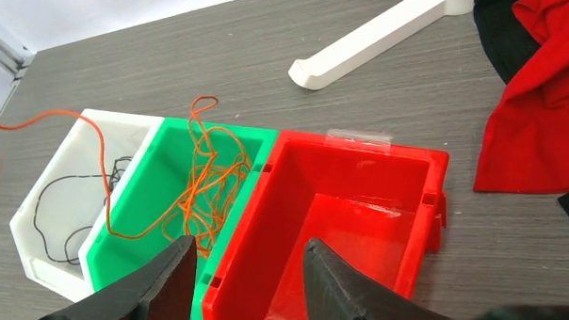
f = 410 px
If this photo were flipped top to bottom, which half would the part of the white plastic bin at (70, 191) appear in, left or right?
Left
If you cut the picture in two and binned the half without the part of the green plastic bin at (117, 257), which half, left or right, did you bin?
Right
